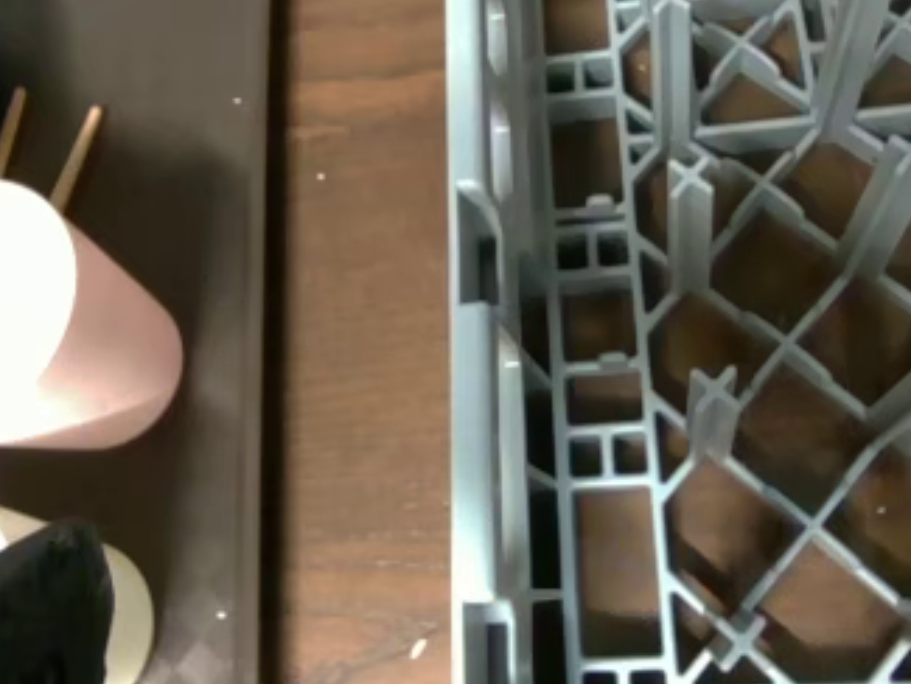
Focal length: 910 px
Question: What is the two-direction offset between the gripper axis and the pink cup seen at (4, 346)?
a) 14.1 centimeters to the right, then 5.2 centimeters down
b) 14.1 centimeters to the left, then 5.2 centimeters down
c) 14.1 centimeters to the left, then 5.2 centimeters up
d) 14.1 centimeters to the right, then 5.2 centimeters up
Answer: b

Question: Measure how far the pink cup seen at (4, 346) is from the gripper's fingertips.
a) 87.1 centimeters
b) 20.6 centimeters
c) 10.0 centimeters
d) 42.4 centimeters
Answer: b

